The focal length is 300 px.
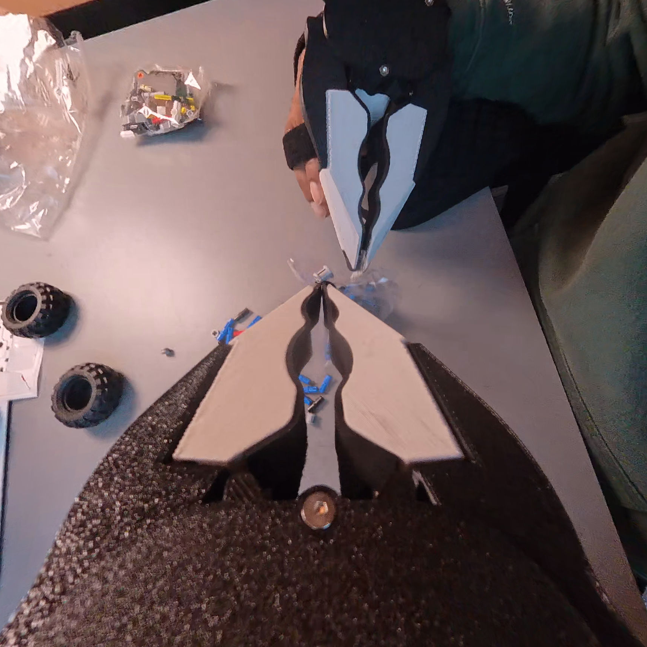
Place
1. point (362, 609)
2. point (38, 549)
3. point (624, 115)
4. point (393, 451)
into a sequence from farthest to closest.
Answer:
point (624, 115) → point (38, 549) → point (393, 451) → point (362, 609)

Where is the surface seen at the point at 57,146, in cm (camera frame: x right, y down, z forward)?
(-30.2, -20.1, 34.5)

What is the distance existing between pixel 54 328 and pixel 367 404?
36.2 centimetres

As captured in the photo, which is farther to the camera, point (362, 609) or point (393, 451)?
point (393, 451)

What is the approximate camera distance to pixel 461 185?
0.856ft

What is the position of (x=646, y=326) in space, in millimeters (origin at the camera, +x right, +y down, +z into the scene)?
(193, 2, 176)

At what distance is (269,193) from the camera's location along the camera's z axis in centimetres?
31.0

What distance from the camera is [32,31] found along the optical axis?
33.5 cm

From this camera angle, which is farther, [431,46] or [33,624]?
[431,46]

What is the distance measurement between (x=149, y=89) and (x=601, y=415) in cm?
50.7

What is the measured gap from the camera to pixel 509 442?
0.068 metres

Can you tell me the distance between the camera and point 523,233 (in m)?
0.273

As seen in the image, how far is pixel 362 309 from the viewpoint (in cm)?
11.5

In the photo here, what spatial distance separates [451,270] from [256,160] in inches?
9.15

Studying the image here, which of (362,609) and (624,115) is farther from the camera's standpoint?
(624,115)

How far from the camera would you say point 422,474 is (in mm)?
62

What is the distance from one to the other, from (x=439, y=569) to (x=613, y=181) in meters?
0.333

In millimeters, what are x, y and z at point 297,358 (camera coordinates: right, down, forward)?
(-8, 11, 98)

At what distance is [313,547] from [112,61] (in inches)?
22.80

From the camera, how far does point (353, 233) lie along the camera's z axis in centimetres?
19.0

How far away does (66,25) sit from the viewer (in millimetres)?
414

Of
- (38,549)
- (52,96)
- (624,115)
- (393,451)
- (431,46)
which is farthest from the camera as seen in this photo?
(52,96)
